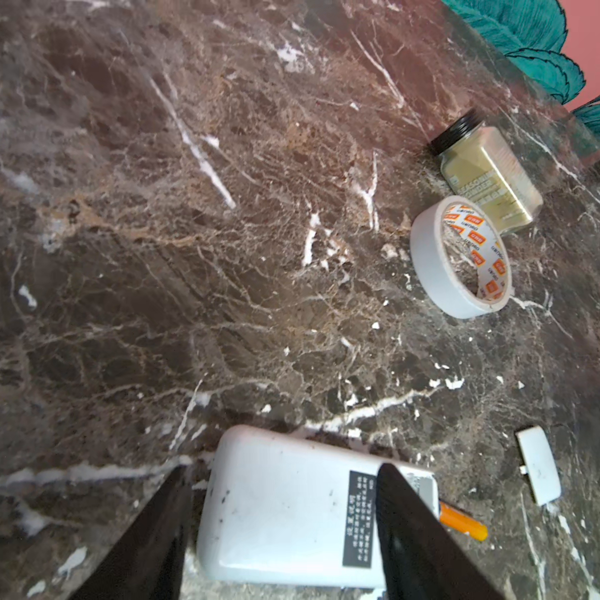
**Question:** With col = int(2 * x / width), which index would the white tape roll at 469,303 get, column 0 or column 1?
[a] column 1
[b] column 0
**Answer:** a

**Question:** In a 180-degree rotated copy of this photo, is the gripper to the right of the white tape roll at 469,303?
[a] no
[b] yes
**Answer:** b

